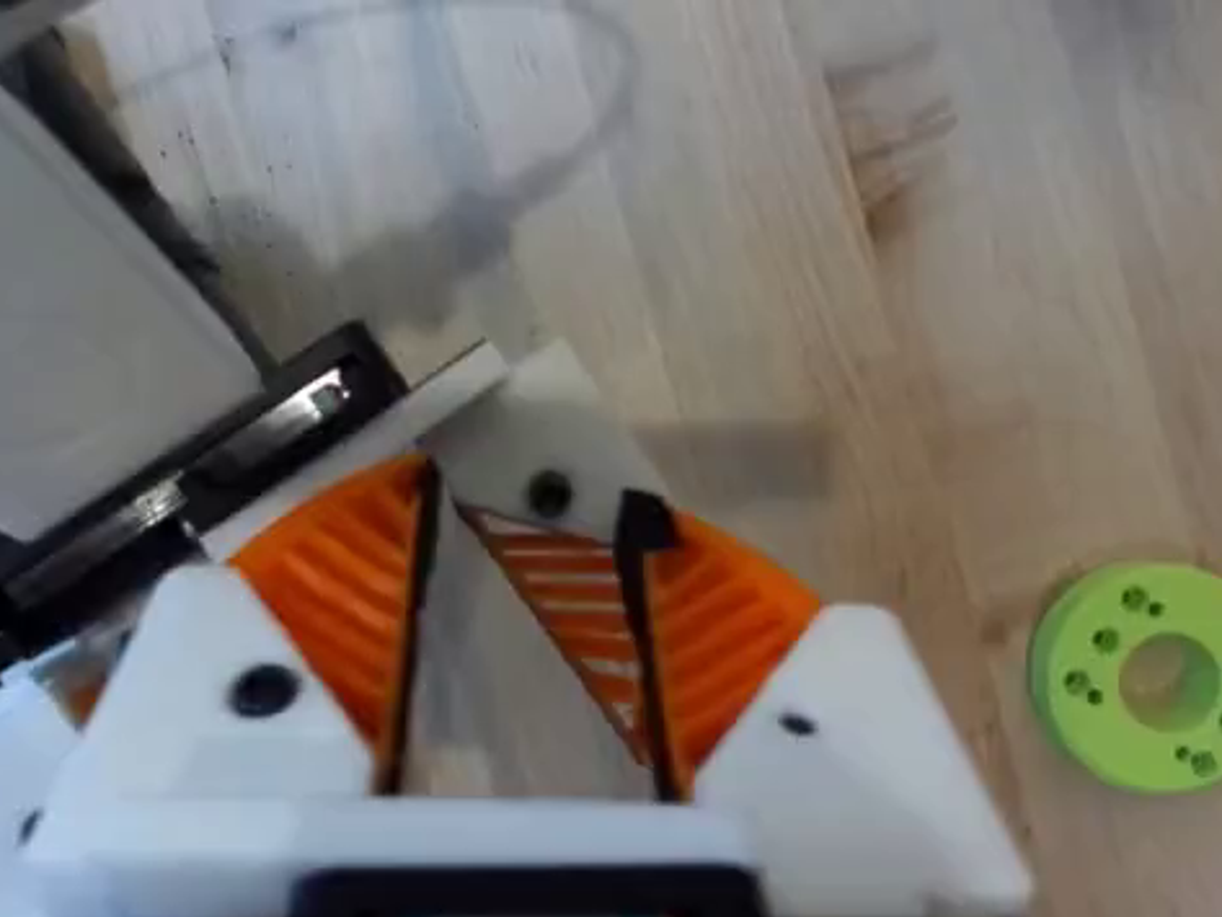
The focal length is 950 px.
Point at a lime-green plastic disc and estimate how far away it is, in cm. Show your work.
Position in the image: (1148, 610)
Edge pixels: (1156, 564), (1156, 791)
Span in the image = 791 - 564 = 227 px
Physical span ≈ 8.7 cm
Depth = focal length × physical span / span in the image = 950 × 8.7 / 227 = 36.4 cm
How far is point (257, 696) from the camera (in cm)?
14.1
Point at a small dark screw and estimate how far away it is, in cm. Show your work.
Position in the image: (264, 688)
Edge pixels: (231, 690), (298, 690)
Span in the image = 298 - 231 = 67 px
Physical span ≈ 1.0 cm
Depth = focal length × physical span / span in the image = 950 × 1.0 / 67 = 14.2 cm
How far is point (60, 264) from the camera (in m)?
0.15
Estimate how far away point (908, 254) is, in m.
0.37
